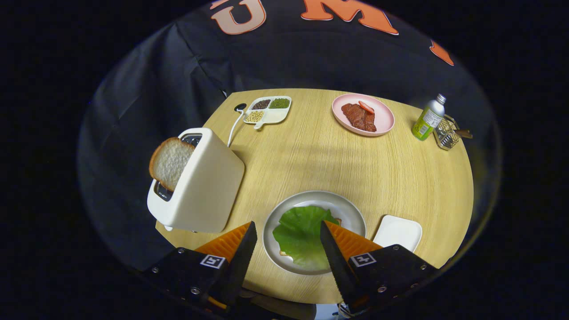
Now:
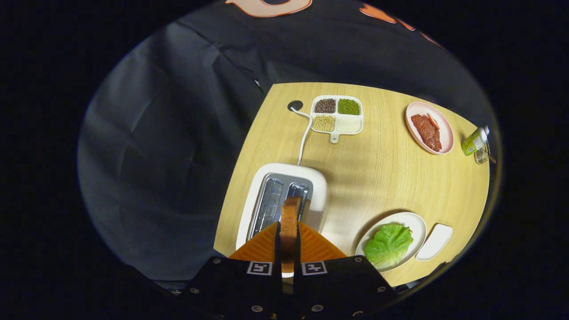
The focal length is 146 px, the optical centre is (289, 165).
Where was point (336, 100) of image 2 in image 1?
[271, 100]
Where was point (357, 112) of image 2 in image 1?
[285, 106]
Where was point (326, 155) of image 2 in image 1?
[250, 141]
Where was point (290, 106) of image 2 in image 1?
[237, 108]
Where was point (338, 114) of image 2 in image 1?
[269, 109]
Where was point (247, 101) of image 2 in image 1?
[212, 107]
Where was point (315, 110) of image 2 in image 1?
[252, 108]
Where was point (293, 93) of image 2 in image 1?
[243, 98]
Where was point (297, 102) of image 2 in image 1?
[243, 105]
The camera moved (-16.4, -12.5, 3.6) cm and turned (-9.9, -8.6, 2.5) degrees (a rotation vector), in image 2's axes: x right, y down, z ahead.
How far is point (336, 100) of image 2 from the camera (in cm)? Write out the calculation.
In image 1: (271, 100)
Lens distortion: too large to triangulate
Depth by eye ~ 41.8 cm
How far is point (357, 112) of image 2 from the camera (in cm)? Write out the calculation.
In image 1: (285, 106)
Lens distortion: too large to triangulate
Depth by eye ~ 38.3 cm
